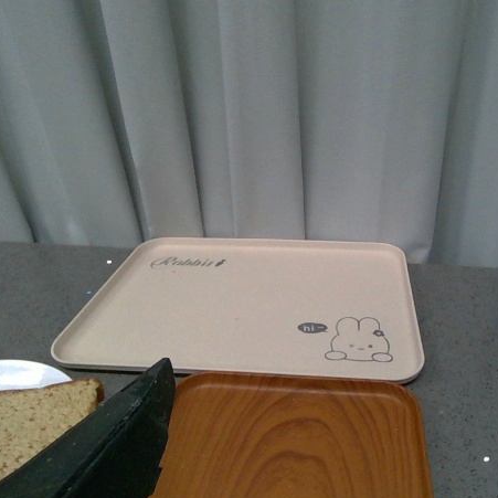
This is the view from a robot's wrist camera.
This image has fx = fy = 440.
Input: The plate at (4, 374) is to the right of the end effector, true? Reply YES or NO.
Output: NO.
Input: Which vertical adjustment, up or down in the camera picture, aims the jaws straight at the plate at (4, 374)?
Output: down
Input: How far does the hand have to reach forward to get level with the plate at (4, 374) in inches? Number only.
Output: 8.8
